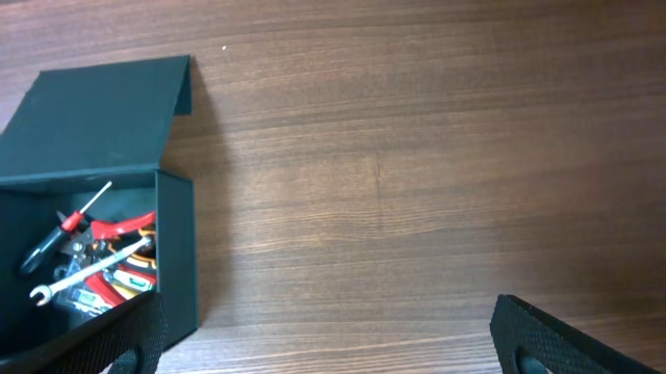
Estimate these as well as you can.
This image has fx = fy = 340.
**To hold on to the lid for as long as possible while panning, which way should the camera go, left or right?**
Left

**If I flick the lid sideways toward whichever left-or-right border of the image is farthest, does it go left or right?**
Right

